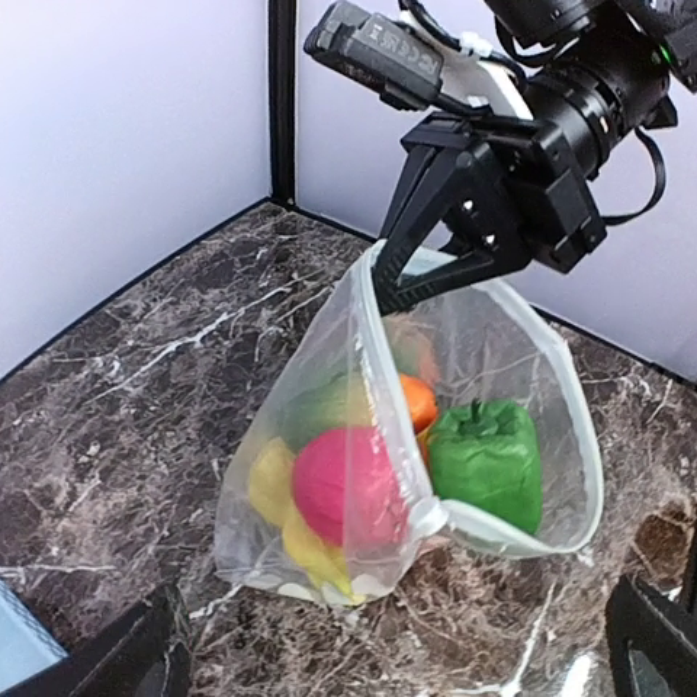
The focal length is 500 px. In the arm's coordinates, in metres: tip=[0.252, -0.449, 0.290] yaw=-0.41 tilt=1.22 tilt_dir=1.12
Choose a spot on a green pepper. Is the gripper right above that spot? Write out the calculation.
Green pepper: at (488, 465)
Going straight down, the gripper lands: below the picture
Gap right in the picture: about 0.062 m
Gap up in the picture: about 0.118 m
Picture right, in the arm's axes = (cos(yaw), sin(yaw)) = (cos(-0.41), sin(-0.41)) = (0.917, -0.399)
Picture up, in the arm's axes = (-sin(yaw), cos(yaw)) = (0.399, 0.917)
Move = gap right * picture right + gap up * picture up = 0.062 * (0.917, -0.399) + 0.118 * (0.399, 0.917) = (0.104, 0.083) m
Goal = tip + move = (0.252, -0.449) + (0.104, 0.083) = (0.356, -0.366) m
Distance to move = sqrt(0.104^2 + 0.083^2) = 0.133 m
Lined up (within 0.02 m)? 0.133 >= 0.02, so no
